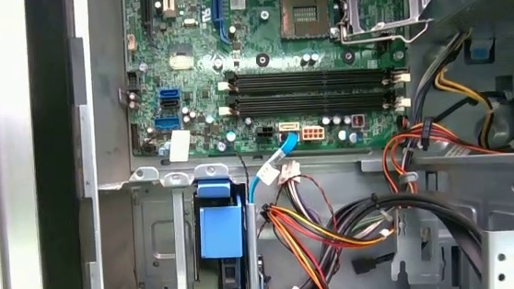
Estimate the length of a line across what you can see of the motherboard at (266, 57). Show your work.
Actual size ≈ 24.4 cm
Edge pixels: (126, 57), (405, 57)
Apparent size = 405 - 126 = 279 px
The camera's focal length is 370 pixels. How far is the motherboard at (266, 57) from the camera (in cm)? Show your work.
Depth = focal length × actual size / apparent size = 370 × 24.4 / 279 = 32.4 cm
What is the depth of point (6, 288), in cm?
35.3
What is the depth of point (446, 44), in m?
0.319
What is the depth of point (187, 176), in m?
0.183
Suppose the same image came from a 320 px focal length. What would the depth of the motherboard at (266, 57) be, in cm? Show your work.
Depth = focal length × actual size / apparent size = 320 × 24.4 / 279 = 28.0 cm
